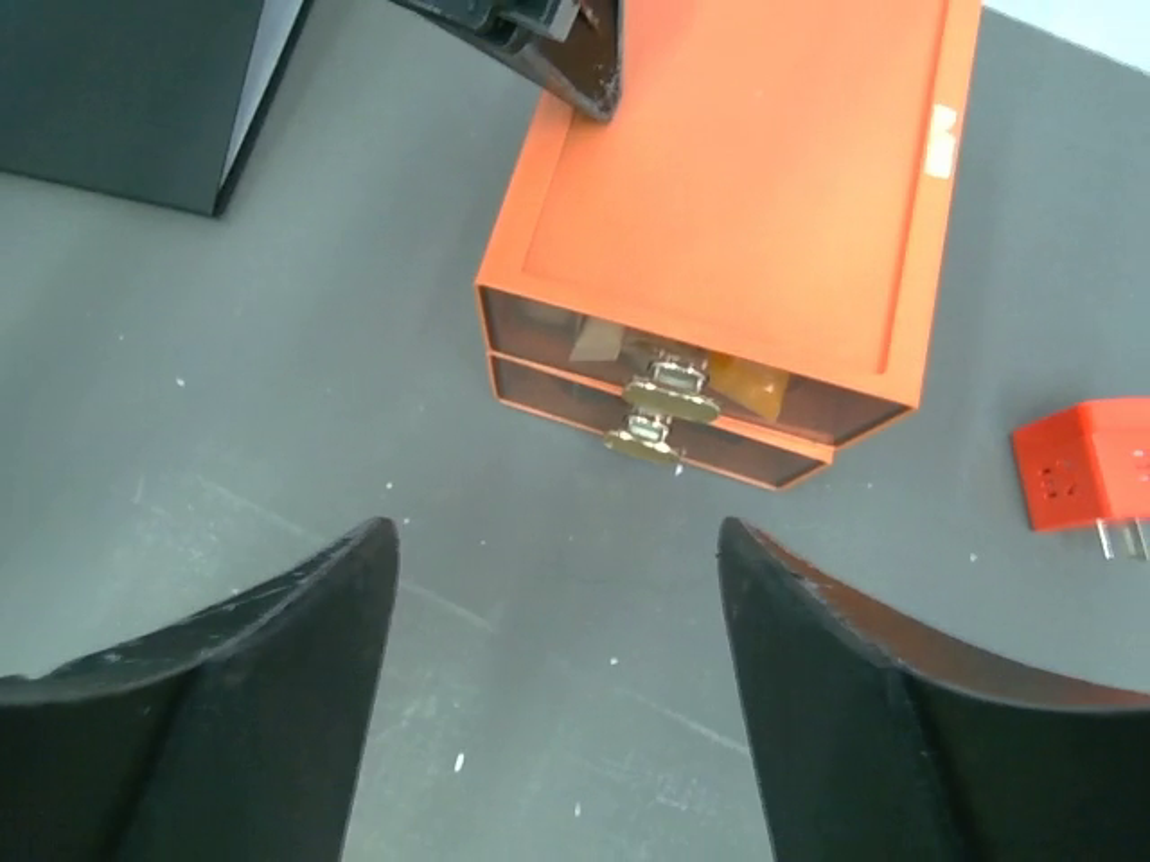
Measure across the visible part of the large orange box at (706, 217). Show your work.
Real size ≈ 16.5 cm
Edges: (508, 187), (942, 254)
Size in pixels = sqrt((942 - 508)^2 + (254 - 187)^2) = 439 px
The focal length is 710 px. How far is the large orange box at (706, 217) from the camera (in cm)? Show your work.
Distance from the camera = focal length * real size / size in pixels = 710 * 16.5 / 439 = 26.7 cm
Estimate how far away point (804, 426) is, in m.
0.30
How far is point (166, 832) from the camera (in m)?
0.07
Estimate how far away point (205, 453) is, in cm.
37.4
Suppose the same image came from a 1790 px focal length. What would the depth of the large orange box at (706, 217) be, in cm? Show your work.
Distance from the camera = focal length * real size / size in pixels = 1790 * 16.5 / 439 = 67.3 cm
